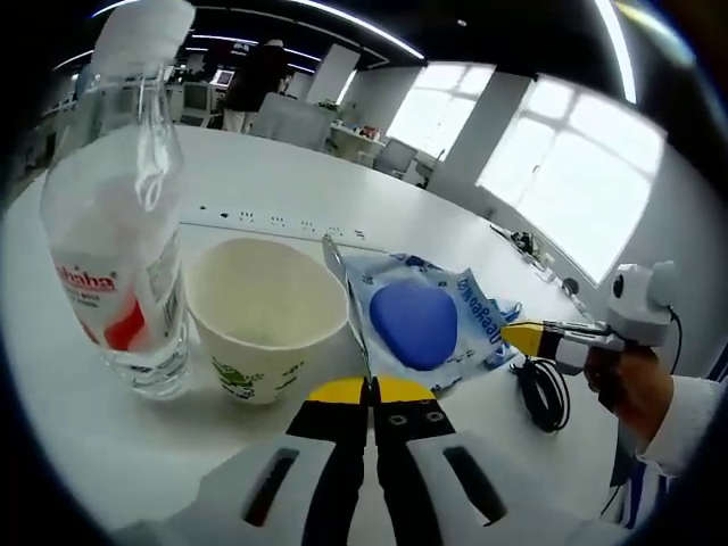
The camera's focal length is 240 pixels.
(1) Of the surface at (470,180) and the cup located at (265,316), which sits deeper in the scene? Answer in a sentence.
Solution: Comparing the surface at (470,180) with the cup located at (265,316), the object at greater depth is the surface at (470,180).
(2) Is the surface at (339,188) less than 30 cm from the camera?
Solution: no
(3) Let me know the depth of the surface at (456,130). Round it. Answer in a sentence.
Solution: The distance between the lens and the surface at (456,130) is 275 cm.
(4) How much distance separates the camera from the surface at (329,75)? Round it. Answer in a sentence.
Solution: The surface at (329,75) has a depth from the camera of 405 cm.
